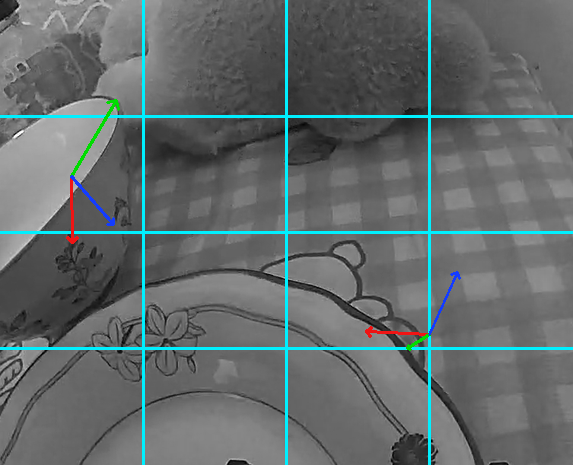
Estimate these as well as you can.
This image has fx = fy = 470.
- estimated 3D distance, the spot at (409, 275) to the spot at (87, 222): 11.9 cm
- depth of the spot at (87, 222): 16.0 cm
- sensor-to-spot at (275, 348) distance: 13.1 cm
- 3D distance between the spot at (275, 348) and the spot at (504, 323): 7.8 cm
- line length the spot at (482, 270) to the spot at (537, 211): 4.0 cm
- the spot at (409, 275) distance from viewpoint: 16.9 cm
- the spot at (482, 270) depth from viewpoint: 16.2 cm
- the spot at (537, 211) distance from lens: 17.4 cm
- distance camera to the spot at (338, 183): 21.6 cm
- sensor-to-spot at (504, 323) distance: 14.4 cm
